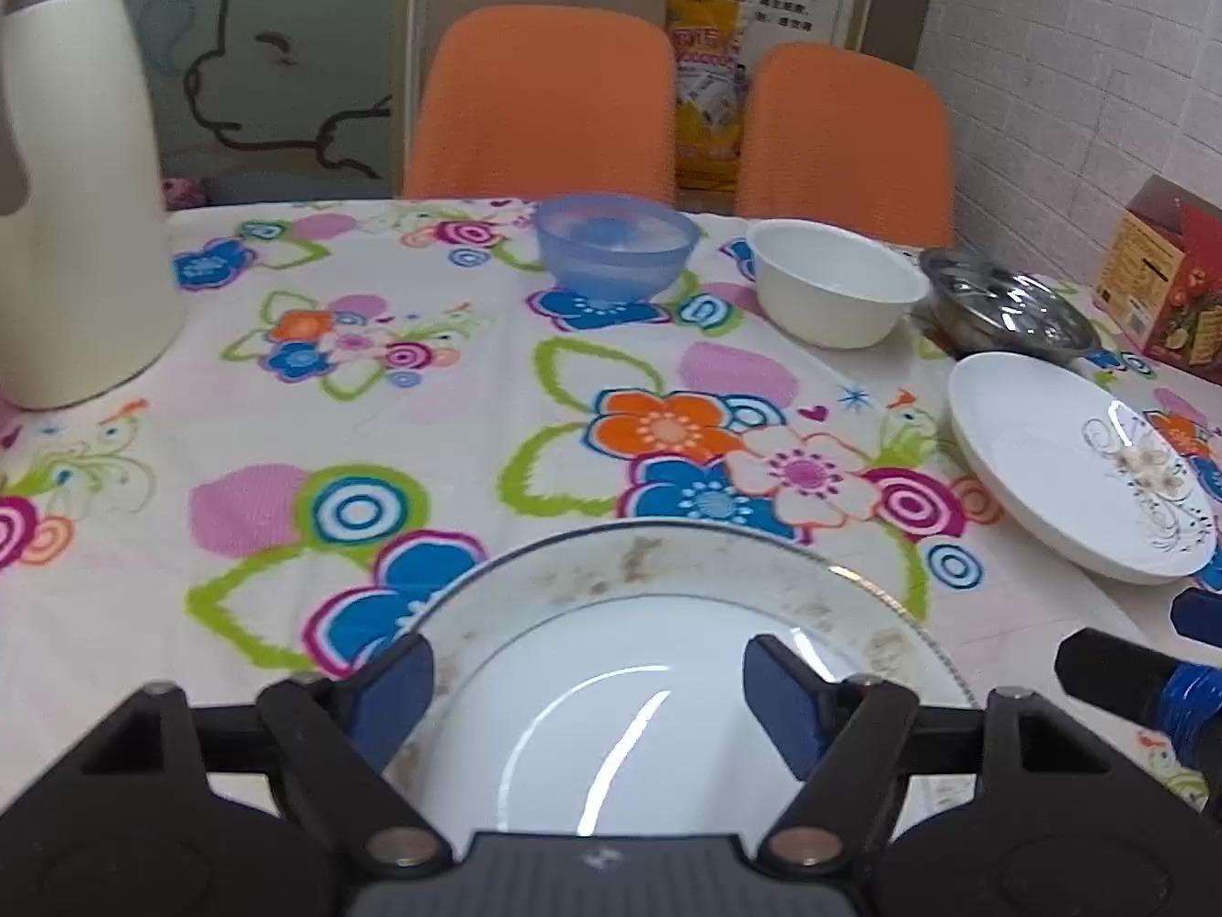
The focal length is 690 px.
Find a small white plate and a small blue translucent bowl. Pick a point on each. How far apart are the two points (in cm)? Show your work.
Small white plate: pixel (1074, 464), depth ≈ 33.7 cm
Small blue translucent bowl: pixel (588, 260), depth ≈ 36.6 cm
Difference across the image ≈ 30.6 cm
Depth difference = 36.6 - 33.7 = 2.9 cm
Distance = √(difference across the image² + depth difference²) = √(30.6² + 2.9²) = 30.7 cm
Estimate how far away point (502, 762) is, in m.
0.182
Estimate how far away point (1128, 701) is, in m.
0.125
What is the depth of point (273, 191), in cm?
135.8
